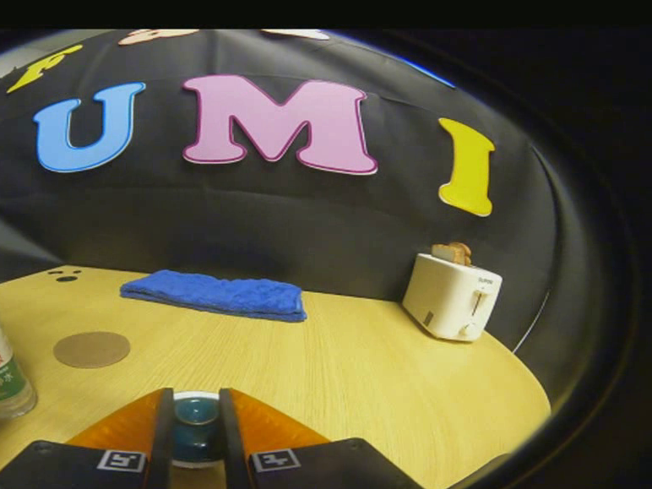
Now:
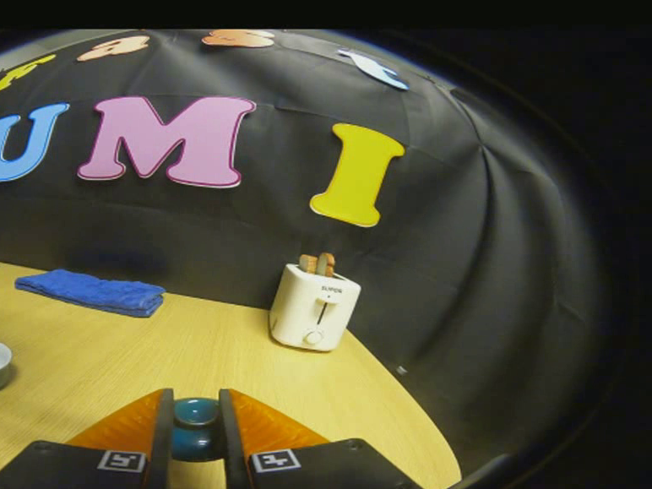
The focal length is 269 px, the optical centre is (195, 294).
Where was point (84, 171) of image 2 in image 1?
[192, 154]
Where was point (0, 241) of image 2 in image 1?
[77, 242]
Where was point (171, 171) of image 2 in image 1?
[303, 155]
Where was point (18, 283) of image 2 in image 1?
[125, 290]
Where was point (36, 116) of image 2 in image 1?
[104, 97]
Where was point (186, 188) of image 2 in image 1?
[319, 174]
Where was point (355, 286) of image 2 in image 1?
[497, 277]
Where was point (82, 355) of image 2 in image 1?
[281, 383]
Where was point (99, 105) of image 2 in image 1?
[188, 83]
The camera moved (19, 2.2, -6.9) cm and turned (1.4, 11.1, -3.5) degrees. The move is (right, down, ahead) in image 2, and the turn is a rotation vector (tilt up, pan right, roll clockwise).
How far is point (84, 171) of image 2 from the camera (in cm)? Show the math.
Same point in image 1: (192, 154)
Lens distortion: too large to triangulate
Depth by eye ≈ 57.4 cm
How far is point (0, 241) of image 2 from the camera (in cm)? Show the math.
Same point in image 1: (77, 242)
Lens distortion: too large to triangulate
Depth by eye ≈ 69.8 cm
